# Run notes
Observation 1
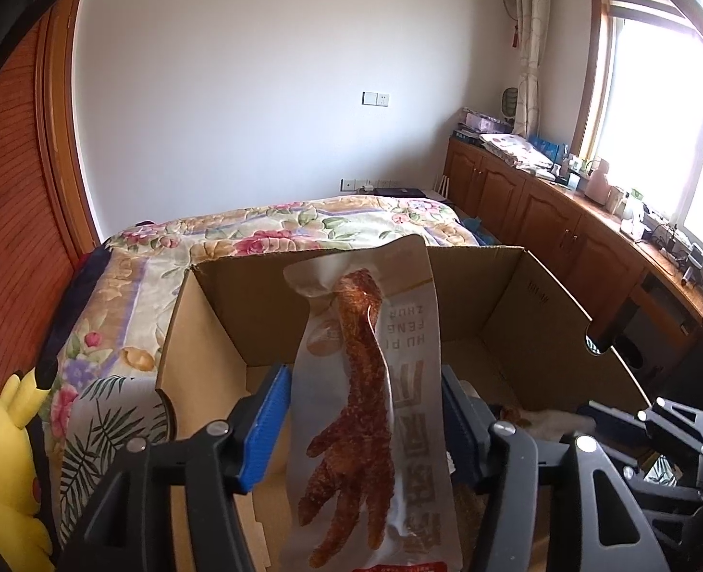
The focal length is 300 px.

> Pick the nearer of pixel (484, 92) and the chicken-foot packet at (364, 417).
the chicken-foot packet at (364, 417)
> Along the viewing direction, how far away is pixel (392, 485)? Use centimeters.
8.5 centimeters
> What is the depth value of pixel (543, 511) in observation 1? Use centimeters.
15.2 centimeters
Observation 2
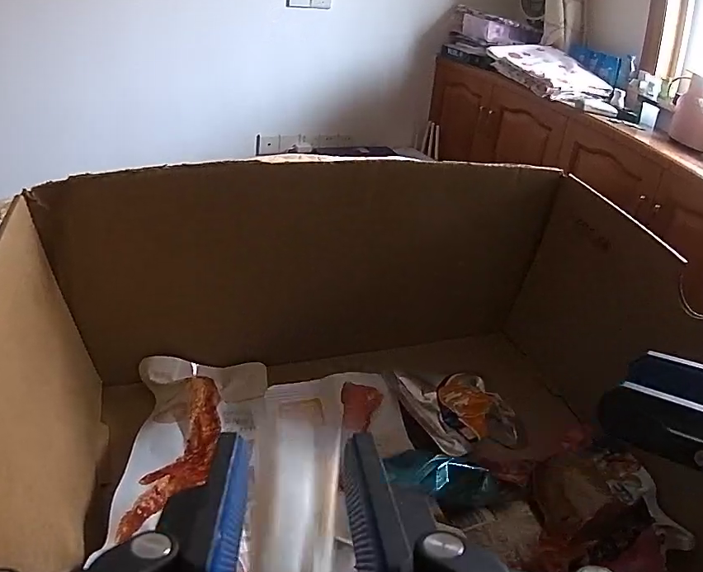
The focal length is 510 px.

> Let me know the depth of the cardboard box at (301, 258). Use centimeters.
25.6 centimeters
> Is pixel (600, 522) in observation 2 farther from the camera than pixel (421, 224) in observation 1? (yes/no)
no
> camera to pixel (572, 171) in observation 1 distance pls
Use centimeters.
118.6 centimeters
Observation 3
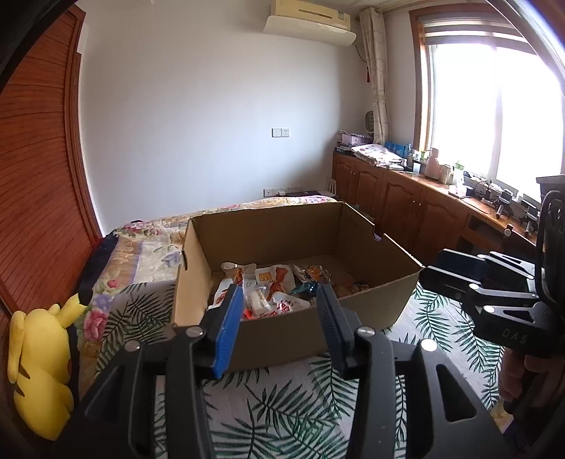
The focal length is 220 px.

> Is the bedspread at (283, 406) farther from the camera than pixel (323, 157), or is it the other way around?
pixel (323, 157)
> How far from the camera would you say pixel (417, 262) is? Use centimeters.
24.9 centimeters
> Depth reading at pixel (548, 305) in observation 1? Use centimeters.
22.6 centimeters
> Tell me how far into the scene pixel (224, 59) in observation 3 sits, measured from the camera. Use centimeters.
135.5 centimeters
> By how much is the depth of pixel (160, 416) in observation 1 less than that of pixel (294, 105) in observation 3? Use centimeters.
155.0 centimeters
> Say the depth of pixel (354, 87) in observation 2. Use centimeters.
191.7 centimeters
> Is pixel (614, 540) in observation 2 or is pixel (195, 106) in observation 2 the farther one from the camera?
pixel (195, 106) in observation 2
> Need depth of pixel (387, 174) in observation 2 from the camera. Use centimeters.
24.6 centimeters
